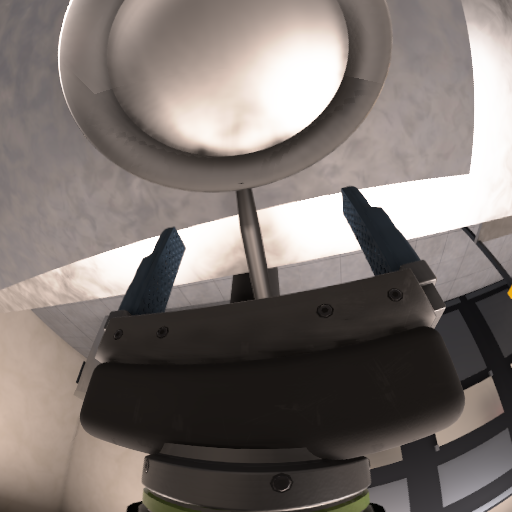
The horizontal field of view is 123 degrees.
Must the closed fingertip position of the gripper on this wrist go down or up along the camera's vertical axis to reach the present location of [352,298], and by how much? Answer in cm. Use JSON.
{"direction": "down", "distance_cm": 3.6}

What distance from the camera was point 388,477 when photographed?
993mm

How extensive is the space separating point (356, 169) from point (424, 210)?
0.444ft

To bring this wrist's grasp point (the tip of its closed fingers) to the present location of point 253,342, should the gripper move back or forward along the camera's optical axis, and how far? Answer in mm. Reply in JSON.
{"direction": "back", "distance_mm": 92}

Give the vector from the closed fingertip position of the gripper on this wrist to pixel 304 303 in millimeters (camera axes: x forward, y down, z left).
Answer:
(-87, 37, -13)

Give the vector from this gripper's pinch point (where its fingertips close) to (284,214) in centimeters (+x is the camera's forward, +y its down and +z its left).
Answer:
(14.2, -2.8, -3.5)

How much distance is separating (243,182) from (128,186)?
16.2 centimetres

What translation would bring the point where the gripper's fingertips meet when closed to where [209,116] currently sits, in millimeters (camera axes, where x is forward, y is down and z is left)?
(61, -119, 48)

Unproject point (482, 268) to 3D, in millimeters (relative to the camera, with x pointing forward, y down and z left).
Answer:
(1620, 124, -2253)

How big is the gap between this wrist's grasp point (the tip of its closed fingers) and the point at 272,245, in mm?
176

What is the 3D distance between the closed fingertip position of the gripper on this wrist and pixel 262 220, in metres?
0.150

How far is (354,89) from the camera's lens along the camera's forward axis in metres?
0.166

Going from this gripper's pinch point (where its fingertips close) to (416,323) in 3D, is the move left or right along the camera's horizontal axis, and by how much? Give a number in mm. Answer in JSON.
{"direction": "right", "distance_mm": 40}

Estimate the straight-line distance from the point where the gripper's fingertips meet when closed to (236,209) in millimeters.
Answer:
140

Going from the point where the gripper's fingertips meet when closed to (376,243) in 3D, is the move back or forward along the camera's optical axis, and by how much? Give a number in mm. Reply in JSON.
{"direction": "back", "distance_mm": 59}

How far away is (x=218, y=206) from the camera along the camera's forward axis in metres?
0.284

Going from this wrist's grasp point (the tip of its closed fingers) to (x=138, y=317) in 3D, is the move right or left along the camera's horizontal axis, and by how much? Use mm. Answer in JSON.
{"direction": "left", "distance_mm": 44}

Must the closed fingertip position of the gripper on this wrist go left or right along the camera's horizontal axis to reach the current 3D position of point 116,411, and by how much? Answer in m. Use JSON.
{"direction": "left", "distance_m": 0.041}

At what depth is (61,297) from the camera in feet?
1.394

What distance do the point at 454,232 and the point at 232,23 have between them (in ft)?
6.434
